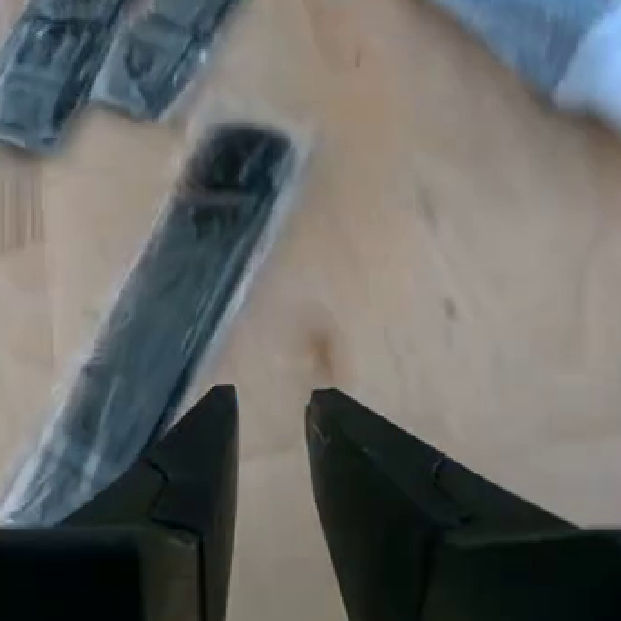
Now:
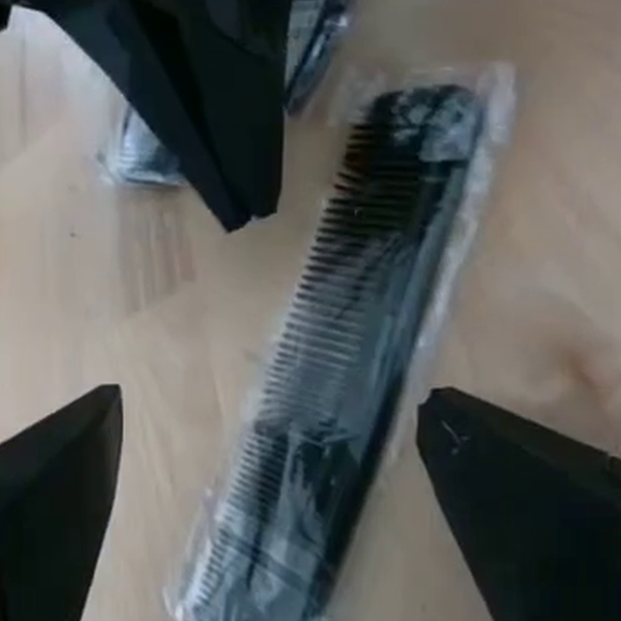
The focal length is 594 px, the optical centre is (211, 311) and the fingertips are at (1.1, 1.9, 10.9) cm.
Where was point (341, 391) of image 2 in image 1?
[158, 349]
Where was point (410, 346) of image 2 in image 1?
[214, 322]
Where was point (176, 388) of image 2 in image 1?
[15, 331]
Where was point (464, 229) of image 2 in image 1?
[266, 241]
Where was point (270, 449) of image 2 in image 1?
[95, 390]
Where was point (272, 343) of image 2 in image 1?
[107, 304]
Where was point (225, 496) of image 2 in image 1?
[51, 425]
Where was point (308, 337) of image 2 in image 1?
[138, 304]
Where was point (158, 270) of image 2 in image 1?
[8, 226]
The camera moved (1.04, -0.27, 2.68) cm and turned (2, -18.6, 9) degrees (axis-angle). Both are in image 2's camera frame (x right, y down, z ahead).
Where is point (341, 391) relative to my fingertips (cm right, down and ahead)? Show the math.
Same point in image 1: (158, 349)
Lens distortion: small
Corrected for the turn = (158, 349) rotated by (-2, 18.6, -9) degrees = (362, 364)
Shift in y = 364 - 391 = -27 px
Pixels from centre = 364 - 311 = 53 px
Depth = (focal length * move down - pixels from centre * move ahead) / shift = (594 * (-0.27) - 53 * 2.68) / (-27) = (-160.38 - 142.04) / (-27) = -302.42 / (-27) = 11.2 cm
Right of the camera = (x - centre x) * depth / focal length = (341 - 211) * 11.2 / 594 = 2.5 cm
Down from the camera = (y - centre y) * depth / focal length = (391 - 311) * 11.2 / 594 = 1.5 cm
From the fingertips = (right, down, depth) - fingertips = (2.5, 1.5, 11.2) - (1.1, 1.9, 10.9) = (1.4, -0.4, 0.3) cm
Between the fingers? yes
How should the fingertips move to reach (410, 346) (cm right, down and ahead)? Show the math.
Same point in image 1: (214, 322)
Lens distortion: small
Corrected for the turn = (214, 322) rotated by (-2, 18.6, -9) degrees = (417, 328)
Shift in y = 328 - 346 = -18 px
Pixels from centre = 328 - 311 = 17 px
Depth = (focal length * move down - pixels from centre * move ahead) / shift = (594 * (-0.27) - 17 * 2.68) / (-18) = (-160.38 - 45.56) / (-18) = -205.94 / (-18) = 11.4 cm
Right of the camera = (x - centre x) * depth / focal length = (410 - 211) * 11.4 / 594 = 3.8 cm
Down from the camera = (y - centre y) * depth / focal length = (346 - 311) * 11.4 / 594 = 0.7 cm
From the fingertips = (right, down, depth) - fingertips = (3.8, 0.7, 11.4) - (1.1, 1.9, 10.9) = (2.7, -1.2, 0.5) cm
Between the fingers? maybe
